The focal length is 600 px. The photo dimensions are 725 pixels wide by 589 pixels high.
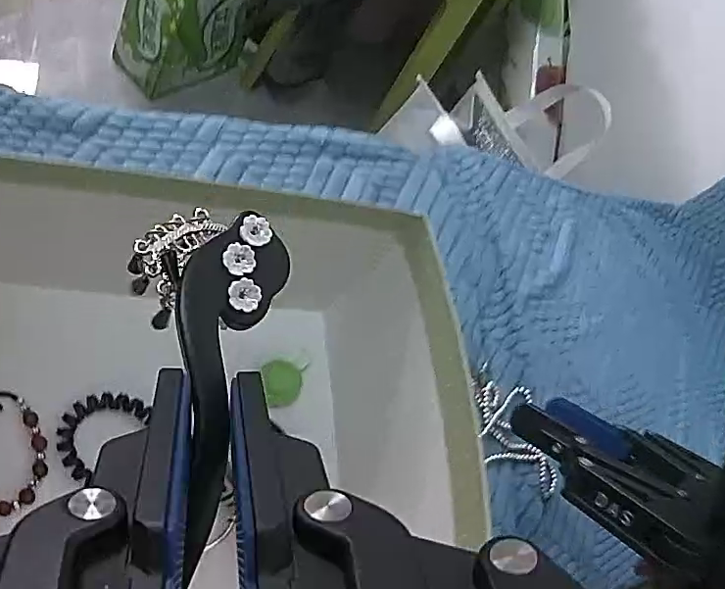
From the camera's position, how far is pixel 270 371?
0.317 meters

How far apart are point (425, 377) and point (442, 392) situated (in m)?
0.013

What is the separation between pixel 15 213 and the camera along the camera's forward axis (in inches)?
8.40

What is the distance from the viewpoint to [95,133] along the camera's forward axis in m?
0.334

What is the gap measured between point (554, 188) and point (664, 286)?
180 mm

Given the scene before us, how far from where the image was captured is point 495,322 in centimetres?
41.5

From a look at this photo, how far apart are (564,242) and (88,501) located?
1.588 feet

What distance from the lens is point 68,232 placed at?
0.234 m

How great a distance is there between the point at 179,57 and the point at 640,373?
2.453 ft

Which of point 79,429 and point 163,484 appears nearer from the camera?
point 163,484

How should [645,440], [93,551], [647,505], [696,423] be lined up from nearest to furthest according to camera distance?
[93,551]
[647,505]
[645,440]
[696,423]

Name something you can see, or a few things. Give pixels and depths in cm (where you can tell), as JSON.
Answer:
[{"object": "black spiral hair tie", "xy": [94, 430]}, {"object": "pale green box", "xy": [457, 357], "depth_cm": 24.9}, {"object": "black hair clip", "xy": [221, 318], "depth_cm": 12.6}, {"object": "beaded bracelet", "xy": [16, 455]}]

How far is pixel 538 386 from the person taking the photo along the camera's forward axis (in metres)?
0.414

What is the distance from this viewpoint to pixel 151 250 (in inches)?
5.17

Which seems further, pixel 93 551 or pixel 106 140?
pixel 106 140

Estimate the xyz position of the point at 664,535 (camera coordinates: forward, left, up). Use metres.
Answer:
(0.221, -0.134, -0.102)

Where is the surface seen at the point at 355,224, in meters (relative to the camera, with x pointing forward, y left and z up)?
(0.265, 0.003, 0.030)

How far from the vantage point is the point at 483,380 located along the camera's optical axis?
15.31 inches
